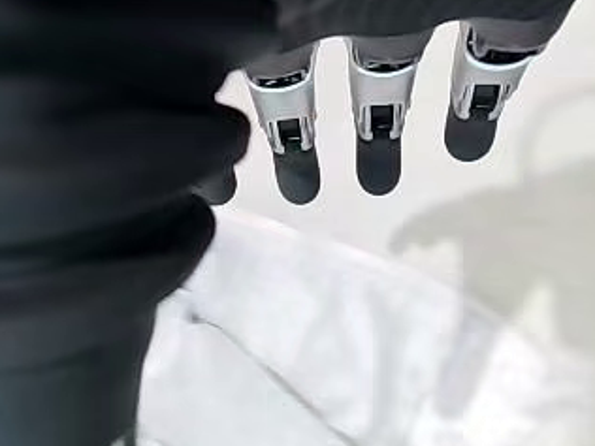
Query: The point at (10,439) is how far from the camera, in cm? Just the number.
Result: 6.5
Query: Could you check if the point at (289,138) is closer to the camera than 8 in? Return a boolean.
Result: True
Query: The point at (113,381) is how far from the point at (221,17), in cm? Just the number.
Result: 4.2
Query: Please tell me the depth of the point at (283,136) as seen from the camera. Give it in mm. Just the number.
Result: 167
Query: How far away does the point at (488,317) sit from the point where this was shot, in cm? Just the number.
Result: 29.7
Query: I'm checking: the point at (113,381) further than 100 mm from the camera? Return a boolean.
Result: False
